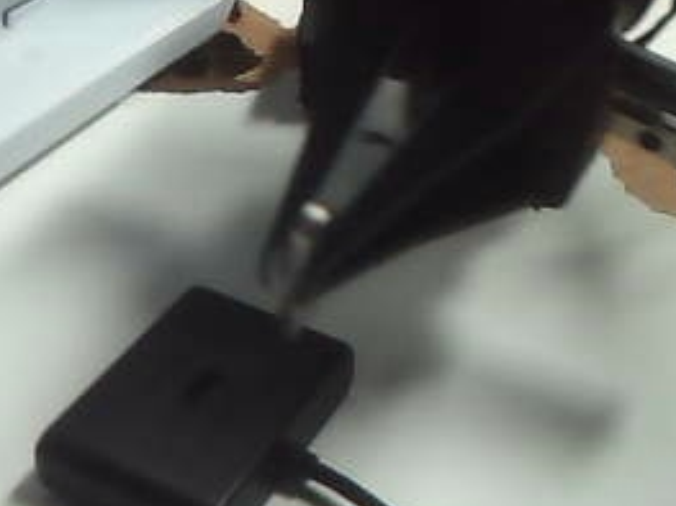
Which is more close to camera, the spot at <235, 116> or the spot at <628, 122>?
Going with the spot at <628, 122>.
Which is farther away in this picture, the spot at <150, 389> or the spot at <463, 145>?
The spot at <150, 389>, I'd say.
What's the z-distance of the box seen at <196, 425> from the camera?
It's about 28.6 cm away.
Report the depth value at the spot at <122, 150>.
Around 40.5 cm.
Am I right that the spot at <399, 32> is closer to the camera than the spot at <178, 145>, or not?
Yes.
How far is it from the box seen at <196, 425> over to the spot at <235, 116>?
Somewhere around 16.2 cm.
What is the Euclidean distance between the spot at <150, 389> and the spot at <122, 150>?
Roughly 13.3 cm in a straight line.
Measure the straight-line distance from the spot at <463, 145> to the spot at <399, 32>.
About 3.1 cm.
